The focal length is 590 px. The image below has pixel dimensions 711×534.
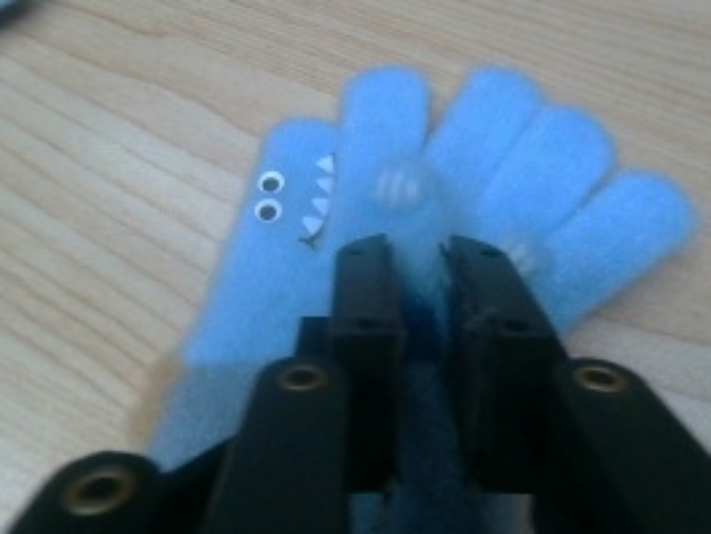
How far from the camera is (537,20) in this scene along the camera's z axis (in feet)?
0.51

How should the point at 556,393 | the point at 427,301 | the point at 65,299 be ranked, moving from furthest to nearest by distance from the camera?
the point at 65,299
the point at 427,301
the point at 556,393

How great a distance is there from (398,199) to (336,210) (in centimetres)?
1.1

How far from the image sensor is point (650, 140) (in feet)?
0.44

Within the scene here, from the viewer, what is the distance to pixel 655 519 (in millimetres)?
50

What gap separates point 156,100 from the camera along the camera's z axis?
14.5 cm

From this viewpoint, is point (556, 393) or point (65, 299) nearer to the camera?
point (556, 393)

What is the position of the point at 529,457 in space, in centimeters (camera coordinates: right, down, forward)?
(2.2, 2.4, 7.5)

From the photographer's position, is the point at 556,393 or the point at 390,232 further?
the point at 390,232

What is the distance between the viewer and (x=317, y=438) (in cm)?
6.2

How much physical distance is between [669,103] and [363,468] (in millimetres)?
120

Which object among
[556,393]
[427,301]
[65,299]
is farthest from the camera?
[65,299]

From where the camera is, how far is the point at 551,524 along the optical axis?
6.9 cm

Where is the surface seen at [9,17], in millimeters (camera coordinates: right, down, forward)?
(-96, -69, 161)

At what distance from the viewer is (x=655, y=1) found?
6.22 inches

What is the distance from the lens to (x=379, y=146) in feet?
0.37

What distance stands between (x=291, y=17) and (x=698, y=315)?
12.4 centimetres

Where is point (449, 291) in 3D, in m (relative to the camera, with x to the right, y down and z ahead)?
(0.015, 0.004, 0.094)

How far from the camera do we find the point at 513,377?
0.241 feet

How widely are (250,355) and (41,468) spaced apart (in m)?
0.05

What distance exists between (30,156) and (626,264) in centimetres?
13.2

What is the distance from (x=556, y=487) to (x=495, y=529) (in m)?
0.02

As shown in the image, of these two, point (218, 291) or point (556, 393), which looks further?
point (218, 291)
